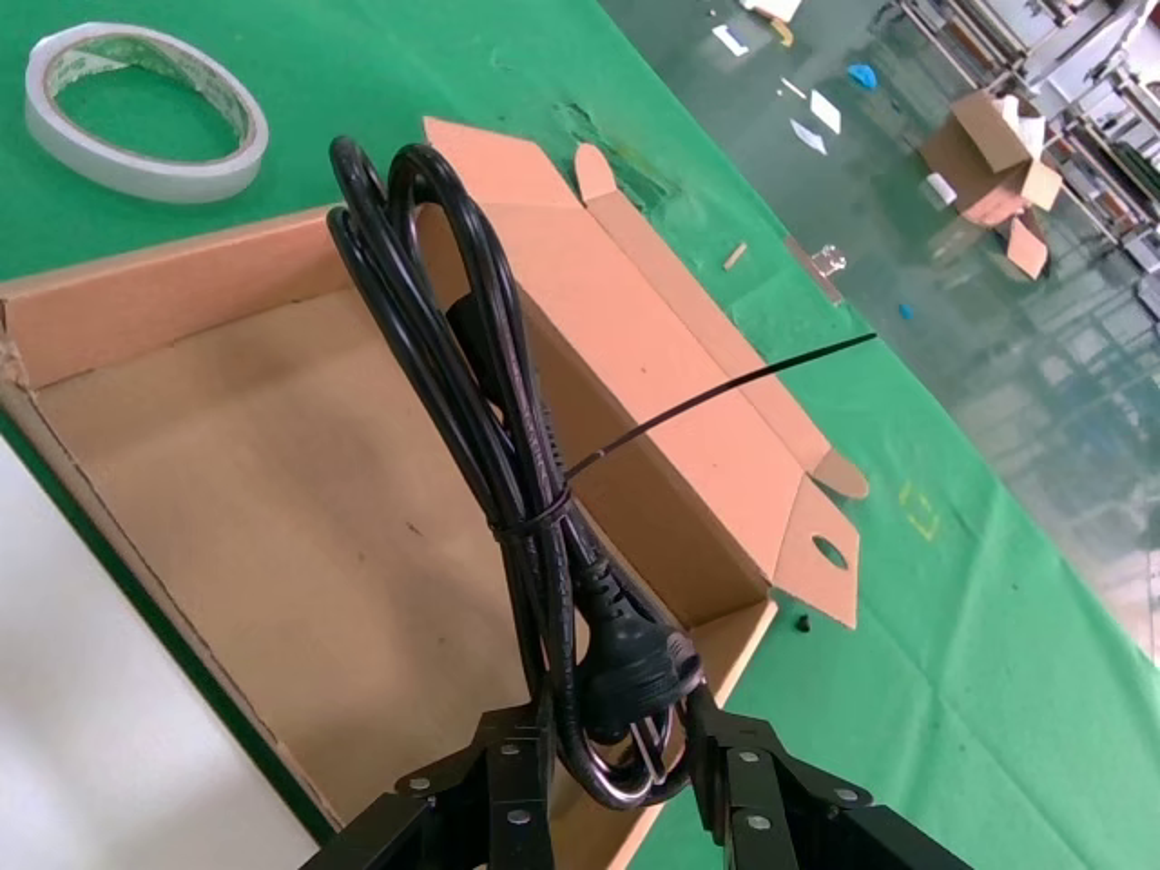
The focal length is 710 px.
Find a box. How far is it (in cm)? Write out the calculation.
Pixel: (976, 153)
Opposite edges: (946, 121), (1023, 210)
Size in pixels = √((1023 - 946)² + (210 - 121)²) = 118 px
Actual size ≈ 64.9 cm
Depth = focal length × actual size / size in pixels = 710 × 64.9 / 118 = 390.5 cm
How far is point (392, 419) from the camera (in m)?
0.311
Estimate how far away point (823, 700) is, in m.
0.373
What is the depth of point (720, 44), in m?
3.232
